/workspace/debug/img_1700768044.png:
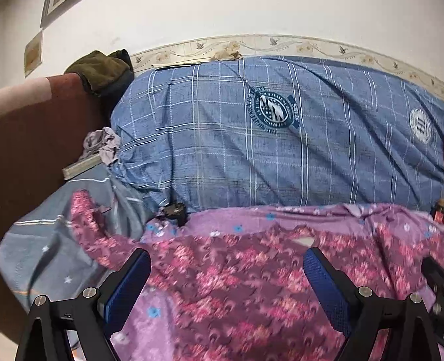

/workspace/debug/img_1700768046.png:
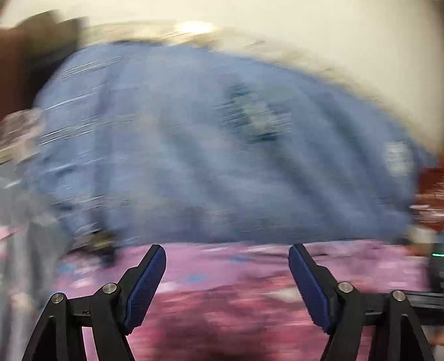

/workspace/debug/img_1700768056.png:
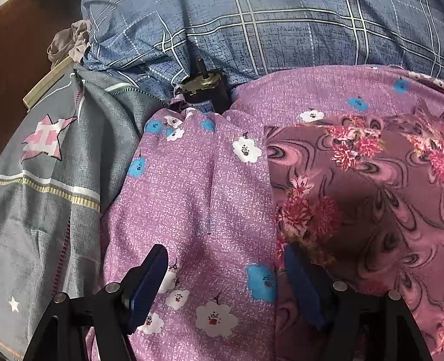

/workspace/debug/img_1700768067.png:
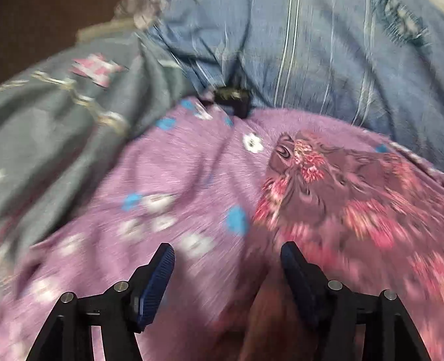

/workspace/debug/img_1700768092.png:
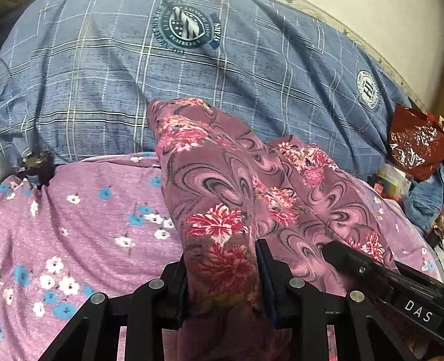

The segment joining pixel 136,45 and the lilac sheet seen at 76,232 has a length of 320 mm.
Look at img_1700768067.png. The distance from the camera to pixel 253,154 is 158 mm.
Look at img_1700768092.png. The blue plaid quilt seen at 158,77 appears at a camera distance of 313 mm.
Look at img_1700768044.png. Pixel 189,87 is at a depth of 560 mm.
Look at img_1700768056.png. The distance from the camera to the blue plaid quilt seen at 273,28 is 193 mm.
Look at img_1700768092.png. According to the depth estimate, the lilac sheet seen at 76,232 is 193 mm from the camera.
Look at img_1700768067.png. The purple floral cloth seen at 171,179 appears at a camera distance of 138 mm.
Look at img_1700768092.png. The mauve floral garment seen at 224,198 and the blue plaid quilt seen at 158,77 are 305 mm apart.
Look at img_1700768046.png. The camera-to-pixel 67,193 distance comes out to 210 mm.
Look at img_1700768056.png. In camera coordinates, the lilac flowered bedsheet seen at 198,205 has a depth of 145 mm.
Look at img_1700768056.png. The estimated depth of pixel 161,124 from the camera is 199 mm.
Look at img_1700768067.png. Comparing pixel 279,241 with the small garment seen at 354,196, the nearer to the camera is pixel 279,241.
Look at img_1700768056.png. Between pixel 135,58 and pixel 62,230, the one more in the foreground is pixel 62,230.
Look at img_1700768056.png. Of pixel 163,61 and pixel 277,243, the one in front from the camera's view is pixel 277,243.
